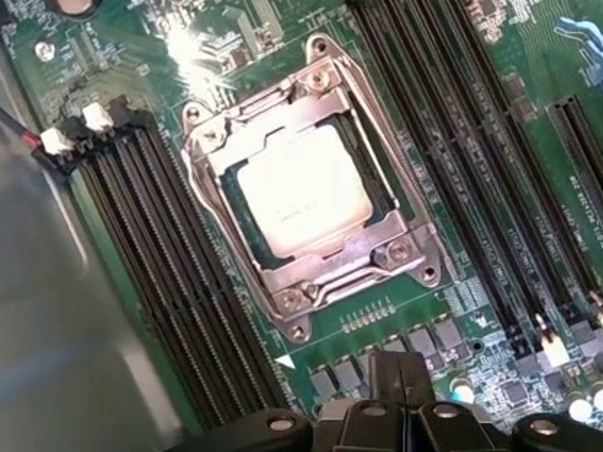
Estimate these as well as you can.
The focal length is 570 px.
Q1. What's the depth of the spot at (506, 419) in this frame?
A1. The depth of the spot at (506, 419) is 20.8 cm.

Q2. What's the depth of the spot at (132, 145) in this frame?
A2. The depth of the spot at (132, 145) is 23.0 cm.

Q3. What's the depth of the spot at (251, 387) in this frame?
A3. The depth of the spot at (251, 387) is 22.9 cm.

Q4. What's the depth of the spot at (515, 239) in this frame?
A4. The depth of the spot at (515, 239) is 19.8 cm.

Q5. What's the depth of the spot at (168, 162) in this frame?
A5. The depth of the spot at (168, 162) is 22.8 cm.

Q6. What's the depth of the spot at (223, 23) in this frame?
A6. The depth of the spot at (223, 23) is 22.1 cm.

